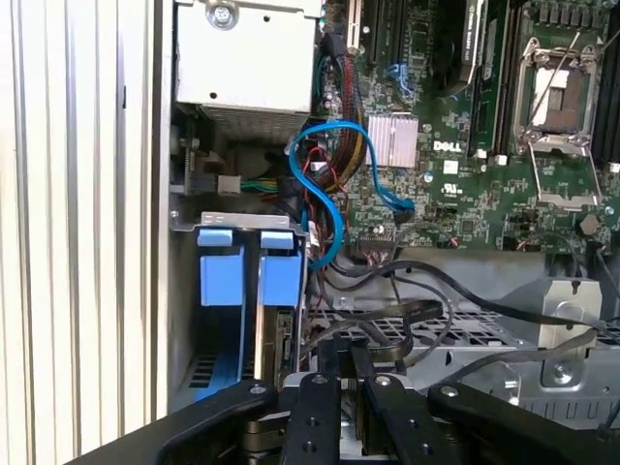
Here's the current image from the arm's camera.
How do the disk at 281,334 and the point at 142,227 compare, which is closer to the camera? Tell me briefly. Going with the disk at 281,334.
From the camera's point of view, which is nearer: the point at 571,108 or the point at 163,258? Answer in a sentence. The closer one is the point at 163,258.
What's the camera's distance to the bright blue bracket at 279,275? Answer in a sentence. It's about 199 millimetres away.
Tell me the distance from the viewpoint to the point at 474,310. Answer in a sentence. I'd say 370 millimetres.
